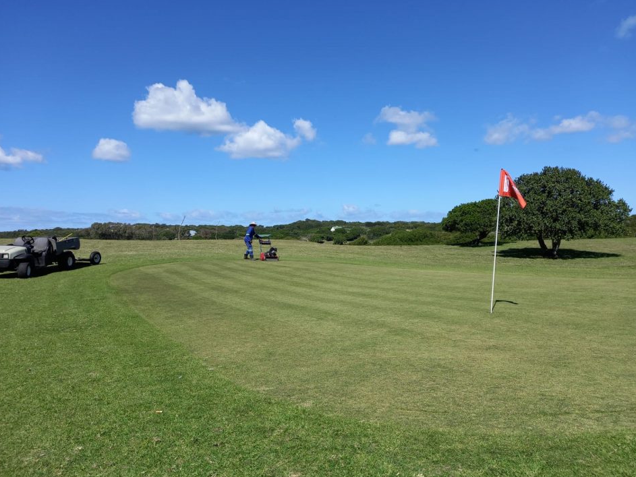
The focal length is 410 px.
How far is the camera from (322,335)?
966 cm

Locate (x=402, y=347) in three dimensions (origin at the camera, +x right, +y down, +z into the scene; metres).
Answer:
(1.79, 2.30, 8.73)

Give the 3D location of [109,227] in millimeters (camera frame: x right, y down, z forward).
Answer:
(-32462, -1703, 63888)

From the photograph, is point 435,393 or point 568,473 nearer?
point 568,473

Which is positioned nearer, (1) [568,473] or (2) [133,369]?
(1) [568,473]

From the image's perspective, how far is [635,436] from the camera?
5.01 meters

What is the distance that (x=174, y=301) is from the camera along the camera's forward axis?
14.1 metres

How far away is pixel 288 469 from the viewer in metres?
4.40

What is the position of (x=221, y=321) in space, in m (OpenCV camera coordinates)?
(-2.63, 2.26, 11.24)

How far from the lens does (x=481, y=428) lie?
205 inches

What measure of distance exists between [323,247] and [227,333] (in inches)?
1503

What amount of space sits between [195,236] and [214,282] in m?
48.5

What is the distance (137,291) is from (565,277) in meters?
21.5

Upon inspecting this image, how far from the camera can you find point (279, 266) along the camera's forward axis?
2585 centimetres

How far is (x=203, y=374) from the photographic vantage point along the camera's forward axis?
7.15 m

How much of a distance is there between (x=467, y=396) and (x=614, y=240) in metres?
59.6

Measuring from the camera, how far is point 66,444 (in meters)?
4.89

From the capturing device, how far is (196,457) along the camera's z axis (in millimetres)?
4633

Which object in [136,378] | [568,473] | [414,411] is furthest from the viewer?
[136,378]

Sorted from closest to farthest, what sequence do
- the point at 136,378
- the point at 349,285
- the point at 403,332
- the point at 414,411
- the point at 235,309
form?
the point at 414,411 < the point at 136,378 < the point at 403,332 < the point at 235,309 < the point at 349,285

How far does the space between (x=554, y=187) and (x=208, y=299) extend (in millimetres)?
37513

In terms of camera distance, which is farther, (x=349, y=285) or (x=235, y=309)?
(x=349, y=285)

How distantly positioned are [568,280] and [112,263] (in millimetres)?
27682
